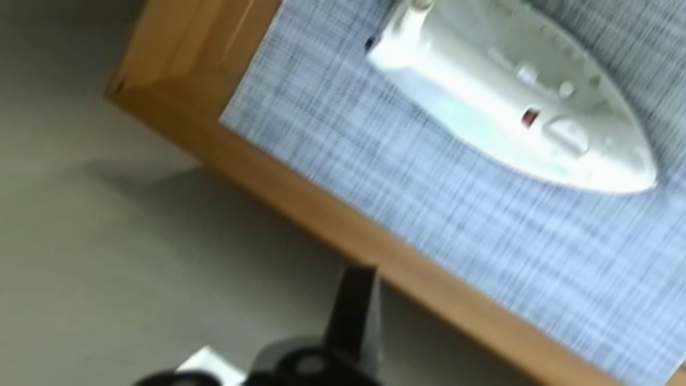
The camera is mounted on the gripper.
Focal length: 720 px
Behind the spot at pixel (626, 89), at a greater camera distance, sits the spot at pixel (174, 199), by 181 mm.
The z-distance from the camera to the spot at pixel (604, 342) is 588 mm.
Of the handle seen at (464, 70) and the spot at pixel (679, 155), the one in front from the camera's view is the handle seen at (464, 70).
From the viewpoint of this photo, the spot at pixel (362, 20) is 595 mm away.
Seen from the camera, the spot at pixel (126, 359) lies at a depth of 541 mm.
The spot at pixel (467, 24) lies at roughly 510 mm from the camera.
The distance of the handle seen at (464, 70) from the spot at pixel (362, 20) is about 169 mm.
